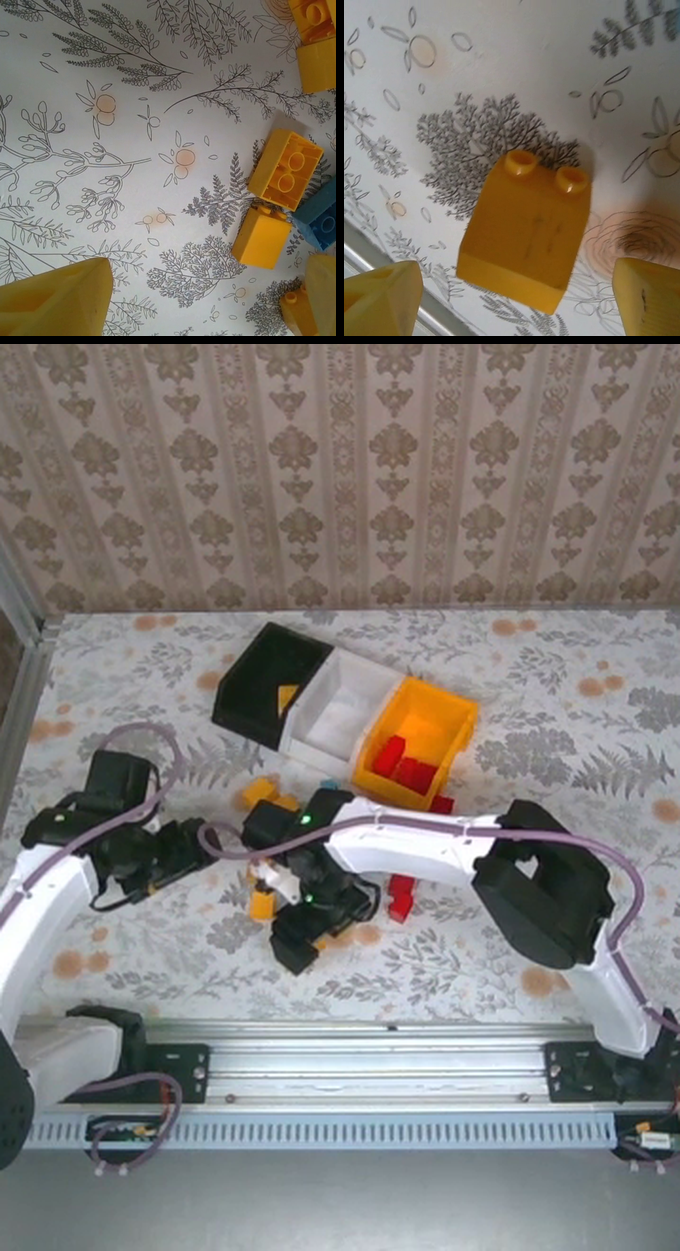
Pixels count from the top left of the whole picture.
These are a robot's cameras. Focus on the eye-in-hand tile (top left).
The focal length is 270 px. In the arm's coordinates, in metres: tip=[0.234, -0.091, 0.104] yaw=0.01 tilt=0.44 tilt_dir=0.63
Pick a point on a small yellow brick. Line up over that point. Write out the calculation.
Small yellow brick: at (261, 237)
Where the gripper would land: (157, 195)
Offset right in the image ≈ 0.069 m
Offset up in the image ≈ -0.036 m
Image right, in the arm's axes = (cos(yaw), sin(yaw)) = (cos(0.01), sin(0.01)) = (1.000, 0.010)
Image up, in the arm's axes = (-sin(yaw), cos(yaw)) = (-0.010, 1.000)
Move = offset right × image right + offset up × image up = 0.069 × (1.000, 0.010) + (-0.036) × (-0.010, 1.000) = (0.069, -0.035) m
Goal = tip + move = (0.234, -0.091) + (0.069, -0.035) = (0.303, -0.126) m
Distance to move = √(0.069² + (-0.035)²) = 0.077 m
Lined up before the move (within 0.02 m)? 0.077 ≥ 0.02, so no
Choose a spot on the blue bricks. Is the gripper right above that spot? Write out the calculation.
Blue bricks: at (335, 208)
Where the gripper would land: (157, 195)
Offset right in the image ≈ 0.129 m
Offset up in the image ≈ -0.019 m
Image right, in the arm's axes = (cos(yaw), sin(yaw)) = (cos(0.01), sin(0.01)) = (1.000, 0.010)
Image up, in the arm's axes = (-sin(yaw), cos(yaw)) = (-0.010, 1.000)
Move = offset right × image right + offset up × image up = 0.129 × (1.000, 0.010) + (-0.019) × (-0.010, 1.000) = (0.129, -0.018) m
Goal = tip + move = (0.234, -0.091) + (0.129, -0.018) = (0.363, -0.109) m
Distance to move = √(0.129² + (-0.018)²) = 0.130 m
Lined up (within 0.02 m)? 0.130 ≥ 0.02, so no
